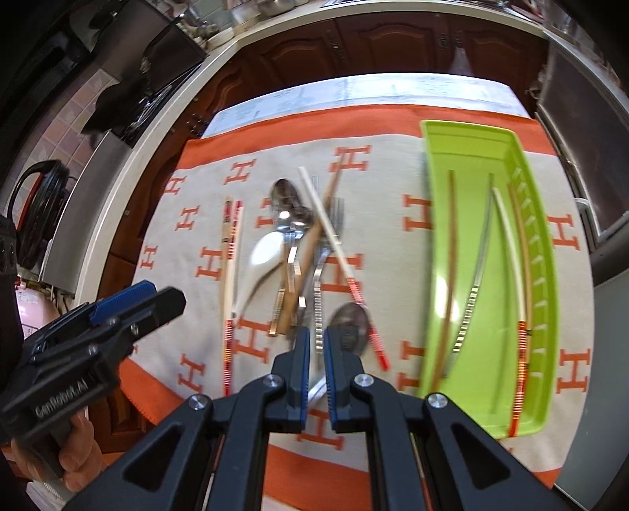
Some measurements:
farther from viewpoint pixel (167, 366) vs the green tray seen at (468, 142) = pixel (167, 366)
range pixel (195, 342) to the green tray seen at (468, 142) (mm) = 392
camera-to-pixel (243, 256) distance (mm) = 269
camera depth of pixel (501, 171) (mm) = 193
